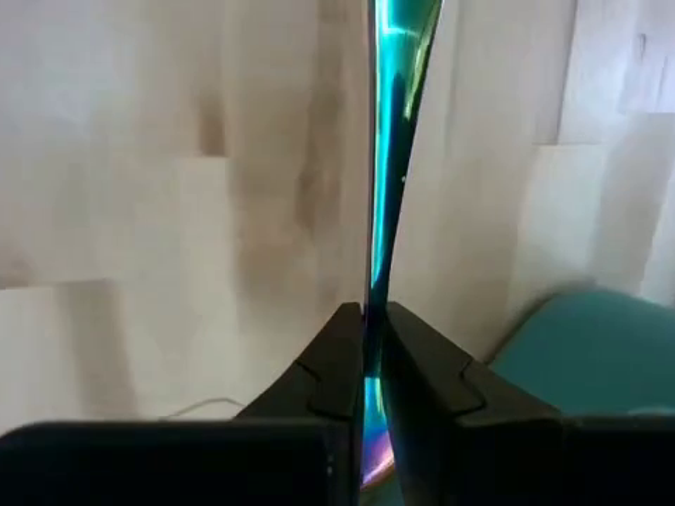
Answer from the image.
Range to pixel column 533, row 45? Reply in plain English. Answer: About 7.4 inches.
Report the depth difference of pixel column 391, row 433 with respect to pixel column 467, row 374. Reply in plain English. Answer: by 1.1 inches
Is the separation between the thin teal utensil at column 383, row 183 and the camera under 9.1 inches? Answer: yes
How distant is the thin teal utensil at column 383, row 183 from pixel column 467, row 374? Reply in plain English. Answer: Approximately 1.6 inches.
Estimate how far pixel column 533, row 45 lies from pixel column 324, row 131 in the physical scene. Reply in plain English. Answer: Best guess: 3.7 inches.
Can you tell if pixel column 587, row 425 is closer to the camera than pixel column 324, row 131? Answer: yes
